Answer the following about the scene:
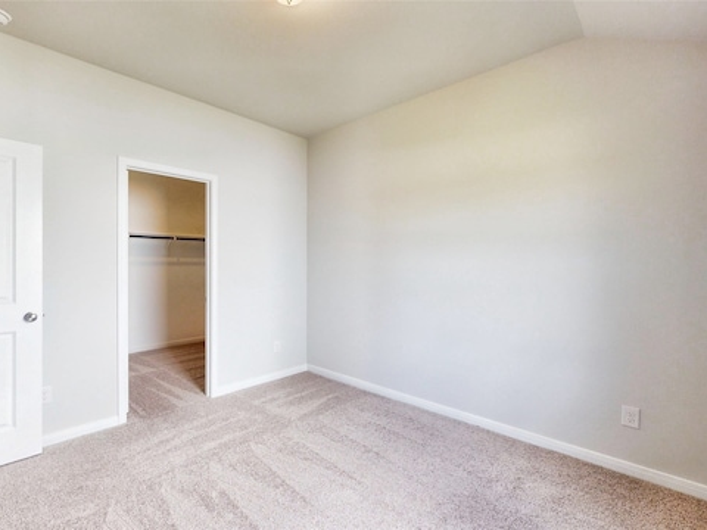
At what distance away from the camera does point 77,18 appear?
6.55 feet

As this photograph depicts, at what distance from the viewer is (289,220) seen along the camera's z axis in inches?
155

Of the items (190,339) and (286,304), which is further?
(190,339)

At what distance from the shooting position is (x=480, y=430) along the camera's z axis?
2791mm

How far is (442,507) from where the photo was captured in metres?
1.91

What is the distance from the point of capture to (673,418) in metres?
2.17

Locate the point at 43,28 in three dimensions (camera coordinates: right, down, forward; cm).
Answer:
(-188, -143, 206)

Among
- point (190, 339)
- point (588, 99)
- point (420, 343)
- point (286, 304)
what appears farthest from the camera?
point (190, 339)

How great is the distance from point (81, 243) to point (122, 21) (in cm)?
145

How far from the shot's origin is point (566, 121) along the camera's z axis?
2.47 metres

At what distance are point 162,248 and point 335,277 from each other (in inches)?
113

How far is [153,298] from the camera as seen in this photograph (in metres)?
4.96

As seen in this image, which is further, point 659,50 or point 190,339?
point 190,339

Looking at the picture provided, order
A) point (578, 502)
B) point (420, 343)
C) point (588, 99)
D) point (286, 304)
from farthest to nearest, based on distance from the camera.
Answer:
point (286, 304) → point (420, 343) → point (588, 99) → point (578, 502)

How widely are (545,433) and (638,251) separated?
1.29 metres

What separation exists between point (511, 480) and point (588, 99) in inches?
90.6

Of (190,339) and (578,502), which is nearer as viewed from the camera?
(578,502)

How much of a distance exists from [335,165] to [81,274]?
8.09 ft

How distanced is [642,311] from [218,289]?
10.0 ft

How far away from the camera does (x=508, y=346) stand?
2.72 m

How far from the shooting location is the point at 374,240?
3.50 m

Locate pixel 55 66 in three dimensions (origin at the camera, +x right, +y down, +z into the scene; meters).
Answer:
(-2.02, -1.33, 2.30)

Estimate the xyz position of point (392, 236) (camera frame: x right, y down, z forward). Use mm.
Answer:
(330, -258, 3370)
